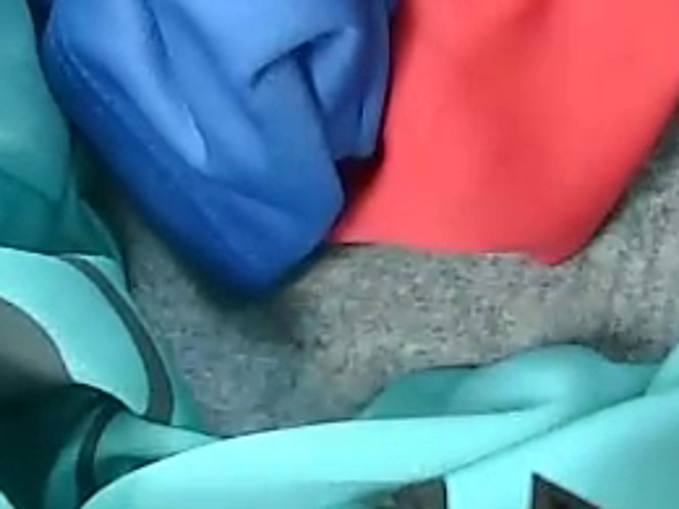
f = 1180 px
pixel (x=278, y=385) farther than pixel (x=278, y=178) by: 0.046 m.
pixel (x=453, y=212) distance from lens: 0.191 m.
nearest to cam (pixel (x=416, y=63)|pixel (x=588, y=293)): Pixel (x=416, y=63).
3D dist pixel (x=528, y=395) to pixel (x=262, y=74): 0.066 m.
